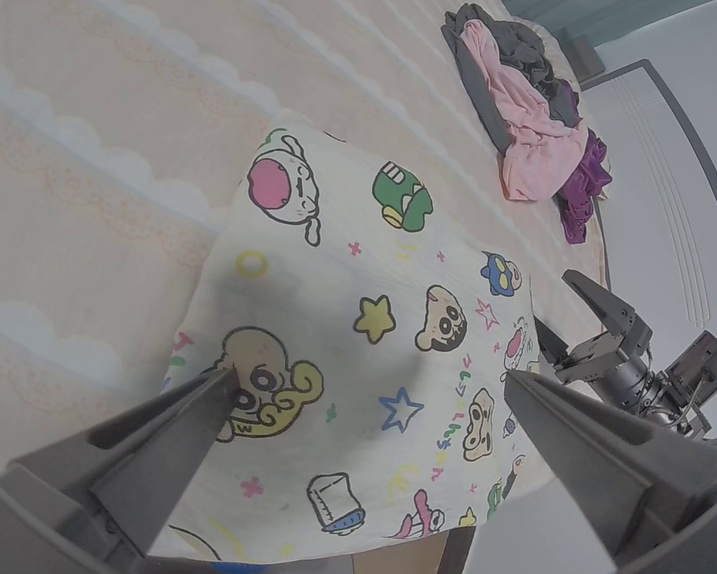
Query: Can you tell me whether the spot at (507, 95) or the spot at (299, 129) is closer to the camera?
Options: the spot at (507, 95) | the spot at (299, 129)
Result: the spot at (299, 129)
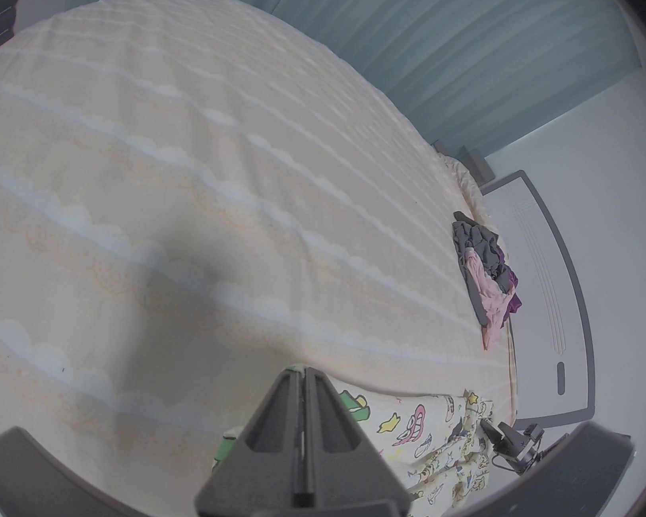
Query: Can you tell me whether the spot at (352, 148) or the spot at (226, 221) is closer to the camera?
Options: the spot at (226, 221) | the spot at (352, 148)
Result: the spot at (226, 221)
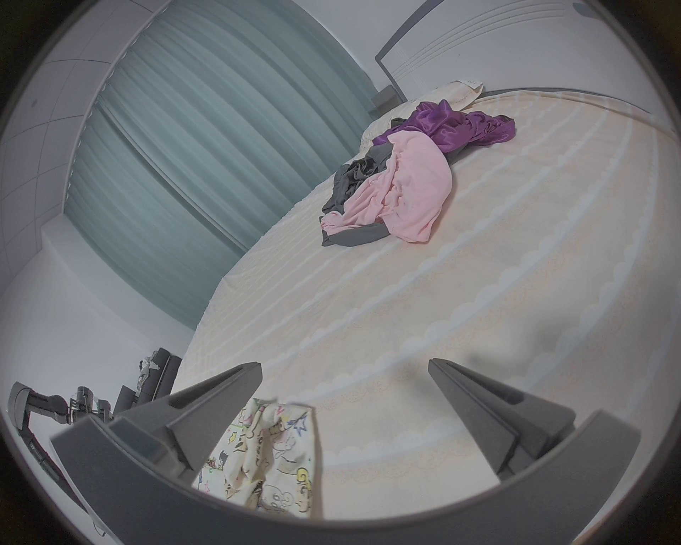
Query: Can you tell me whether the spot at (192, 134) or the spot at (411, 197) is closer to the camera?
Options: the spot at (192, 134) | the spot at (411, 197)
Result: the spot at (411, 197)
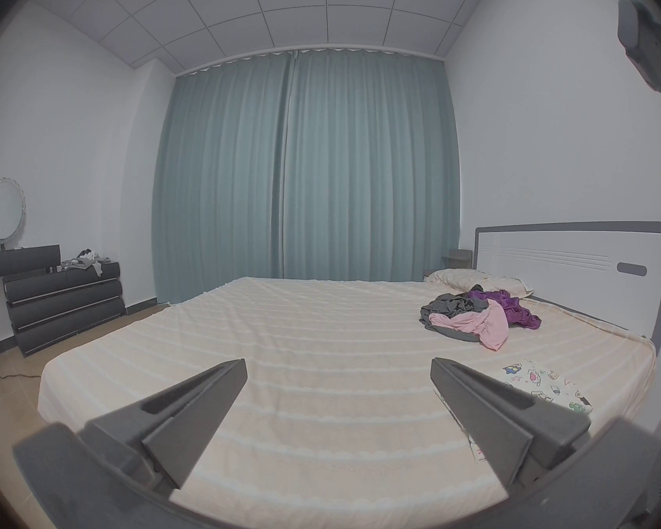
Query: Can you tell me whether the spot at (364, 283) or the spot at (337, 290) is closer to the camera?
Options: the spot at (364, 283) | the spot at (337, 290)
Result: the spot at (337, 290)
